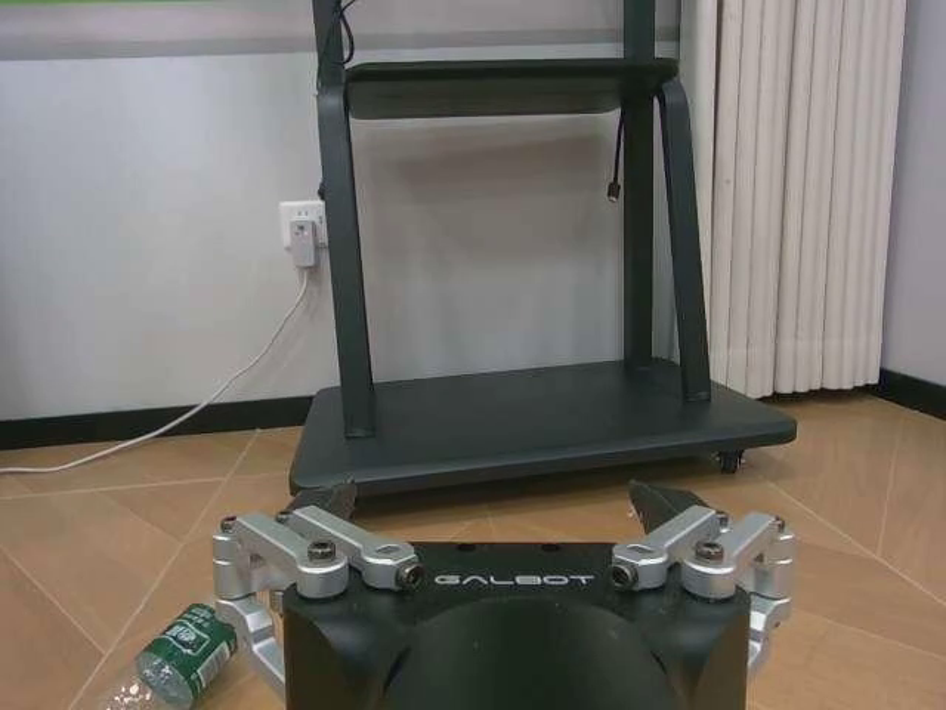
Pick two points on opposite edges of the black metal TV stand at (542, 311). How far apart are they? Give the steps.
True size ≈ 55.3 cm
Endpoints: (542, 61), (542, 472)
Size in pixels = 472 - 61 = 411 px
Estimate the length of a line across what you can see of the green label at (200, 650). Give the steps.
True size ≈ 5.6 cm
Endpoints: (171, 624), (220, 669)
Size in pixels = √((220 - 171)² + (669 - 624)²) = 67 px
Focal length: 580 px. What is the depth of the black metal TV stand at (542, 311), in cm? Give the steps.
Distance from the camera = focal length · true size / size in pixels = 580 · 55.3 / 411 = 78.0 cm
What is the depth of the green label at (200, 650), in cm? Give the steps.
Distance from the camera = focal length · true size / size in pixels = 580 · 5.6 / 67 = 48.5 cm
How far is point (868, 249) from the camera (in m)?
1.05
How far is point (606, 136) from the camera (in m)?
1.11
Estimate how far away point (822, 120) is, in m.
1.00
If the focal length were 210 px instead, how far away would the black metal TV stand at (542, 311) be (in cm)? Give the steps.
Distance from the camera = focal length · true size / size in pixels = 210 · 55.3 / 411 = 28.3 cm
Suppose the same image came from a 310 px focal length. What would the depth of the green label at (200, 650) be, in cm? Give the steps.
Distance from the camera = focal length · true size / size in pixels = 310 · 5.6 / 67 = 25.9 cm
